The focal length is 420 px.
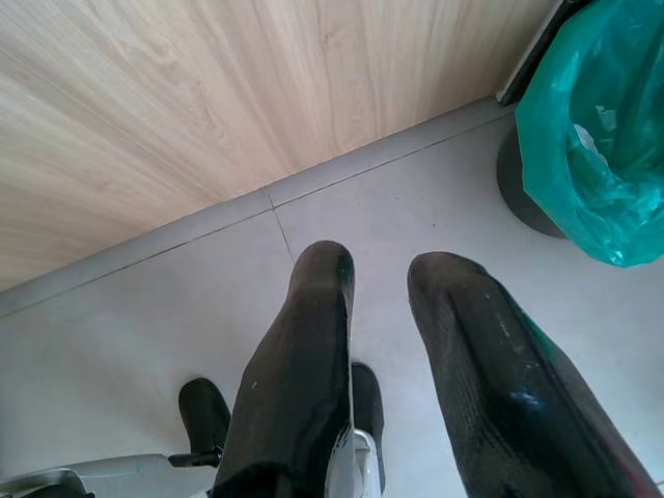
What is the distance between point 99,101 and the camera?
0.338 m

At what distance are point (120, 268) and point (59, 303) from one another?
0.386 ft

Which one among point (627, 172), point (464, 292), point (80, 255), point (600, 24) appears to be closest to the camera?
point (464, 292)

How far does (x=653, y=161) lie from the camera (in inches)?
19.88

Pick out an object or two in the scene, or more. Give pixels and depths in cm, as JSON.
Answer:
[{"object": "green-lined bin", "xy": [597, 135], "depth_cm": 53.8}]

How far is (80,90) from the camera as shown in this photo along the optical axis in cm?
31.9

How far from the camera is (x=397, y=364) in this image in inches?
24.19

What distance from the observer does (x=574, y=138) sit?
16.20 inches

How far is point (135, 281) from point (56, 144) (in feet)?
1.141

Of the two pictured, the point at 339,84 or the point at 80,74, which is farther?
the point at 339,84

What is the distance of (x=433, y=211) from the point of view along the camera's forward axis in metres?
0.656

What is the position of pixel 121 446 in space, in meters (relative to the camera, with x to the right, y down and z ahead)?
(-0.326, 0.314, 0.639)

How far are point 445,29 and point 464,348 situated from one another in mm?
433

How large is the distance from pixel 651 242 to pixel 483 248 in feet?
0.751

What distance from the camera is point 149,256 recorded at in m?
0.680

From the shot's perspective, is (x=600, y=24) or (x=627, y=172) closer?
(x=600, y=24)

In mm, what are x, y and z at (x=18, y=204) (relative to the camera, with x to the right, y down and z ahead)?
(-342, -42, 449)

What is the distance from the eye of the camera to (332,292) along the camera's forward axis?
0.074 m
